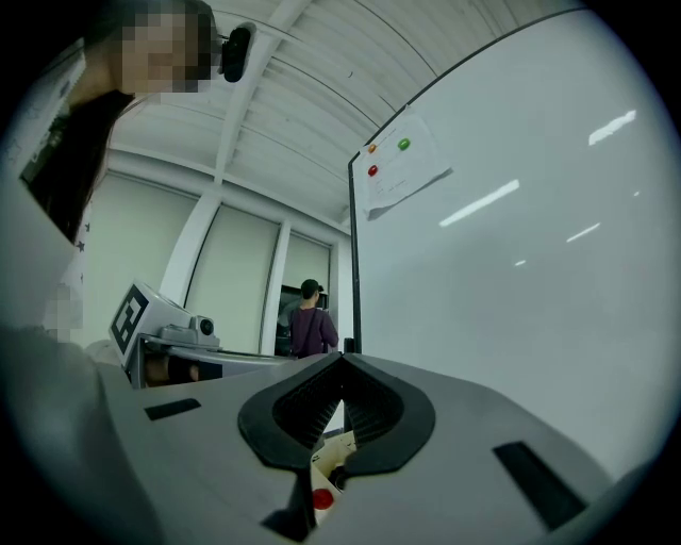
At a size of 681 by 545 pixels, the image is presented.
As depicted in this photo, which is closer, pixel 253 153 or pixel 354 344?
pixel 354 344

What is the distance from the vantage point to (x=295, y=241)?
2.064 metres

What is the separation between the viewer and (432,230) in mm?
210

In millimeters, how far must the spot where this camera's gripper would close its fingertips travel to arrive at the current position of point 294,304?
1816

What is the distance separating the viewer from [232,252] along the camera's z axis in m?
1.523

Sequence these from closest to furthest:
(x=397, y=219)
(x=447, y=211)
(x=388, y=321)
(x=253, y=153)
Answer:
(x=447, y=211) < (x=388, y=321) < (x=397, y=219) < (x=253, y=153)

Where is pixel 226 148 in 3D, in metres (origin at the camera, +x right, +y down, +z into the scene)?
(-1.142, -1.215, 1.160)

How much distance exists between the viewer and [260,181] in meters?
1.703

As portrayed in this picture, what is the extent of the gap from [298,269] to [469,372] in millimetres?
1971

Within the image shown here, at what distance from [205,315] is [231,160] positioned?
1703 mm

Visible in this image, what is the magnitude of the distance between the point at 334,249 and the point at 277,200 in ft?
3.300

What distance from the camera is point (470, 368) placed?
5.07 inches

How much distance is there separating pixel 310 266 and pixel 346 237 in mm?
701

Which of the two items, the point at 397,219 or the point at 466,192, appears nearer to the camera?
the point at 466,192

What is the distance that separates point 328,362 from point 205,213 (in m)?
2.002

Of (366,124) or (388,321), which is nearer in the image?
(388,321)

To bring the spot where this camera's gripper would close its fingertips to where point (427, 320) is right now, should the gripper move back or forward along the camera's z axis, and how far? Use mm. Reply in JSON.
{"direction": "forward", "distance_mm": 82}

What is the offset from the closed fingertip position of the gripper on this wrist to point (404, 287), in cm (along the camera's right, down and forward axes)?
(10.1, -2.8, 12.3)

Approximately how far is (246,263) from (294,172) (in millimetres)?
1157

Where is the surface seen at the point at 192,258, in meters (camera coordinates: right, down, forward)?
(-1.376, -0.119, 1.169)

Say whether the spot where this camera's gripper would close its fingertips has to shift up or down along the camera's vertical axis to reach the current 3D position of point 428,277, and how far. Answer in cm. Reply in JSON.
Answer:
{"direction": "up", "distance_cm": 4.4}

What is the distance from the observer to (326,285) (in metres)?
2.144

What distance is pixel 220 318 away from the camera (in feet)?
4.224

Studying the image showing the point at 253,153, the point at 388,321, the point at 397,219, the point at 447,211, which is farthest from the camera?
the point at 253,153

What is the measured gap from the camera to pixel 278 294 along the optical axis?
1.601m

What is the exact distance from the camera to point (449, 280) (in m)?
0.177

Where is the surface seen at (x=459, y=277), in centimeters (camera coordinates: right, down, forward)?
(14.1, 0.8, 16.7)
